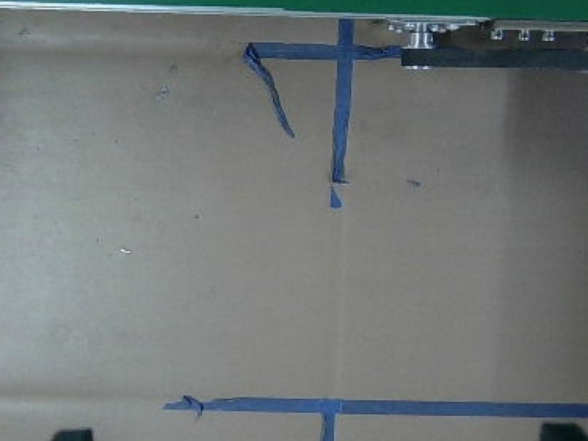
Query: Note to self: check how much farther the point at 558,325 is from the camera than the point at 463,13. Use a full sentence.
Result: How much farther the point at 558,325 is than the point at 463,13 from the camera: 11.3 cm.
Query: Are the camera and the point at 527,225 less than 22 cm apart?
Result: Nope
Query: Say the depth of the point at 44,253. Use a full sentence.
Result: Relative to the camera, the point at 44,253 sits at a depth of 48.0 cm.
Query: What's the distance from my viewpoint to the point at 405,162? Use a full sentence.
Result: The picture puts the point at 405,162 at a depth of 48.2 cm.
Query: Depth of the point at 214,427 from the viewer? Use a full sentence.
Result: The point at 214,427 lies at roughly 50.8 cm from the camera.
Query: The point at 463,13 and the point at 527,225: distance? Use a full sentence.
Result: The distance separating the point at 463,13 and the point at 527,225 is roughly 16.5 cm.
